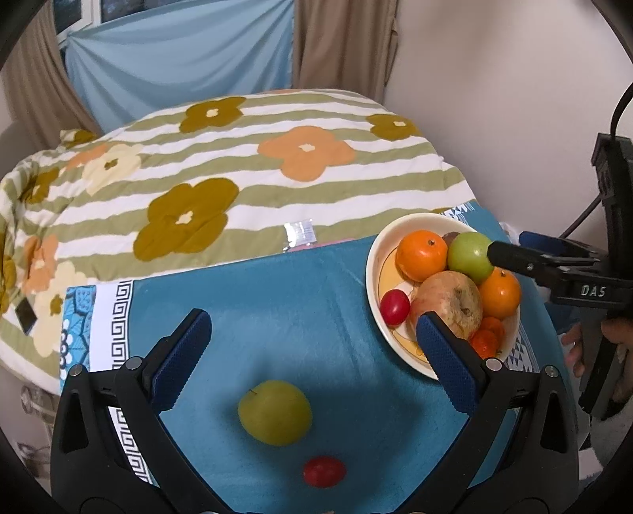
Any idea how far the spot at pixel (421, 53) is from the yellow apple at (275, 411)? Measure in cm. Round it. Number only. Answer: 132
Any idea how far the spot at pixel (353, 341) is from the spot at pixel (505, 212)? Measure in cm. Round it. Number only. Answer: 85
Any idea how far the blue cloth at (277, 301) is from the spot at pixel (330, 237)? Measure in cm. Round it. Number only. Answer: 31
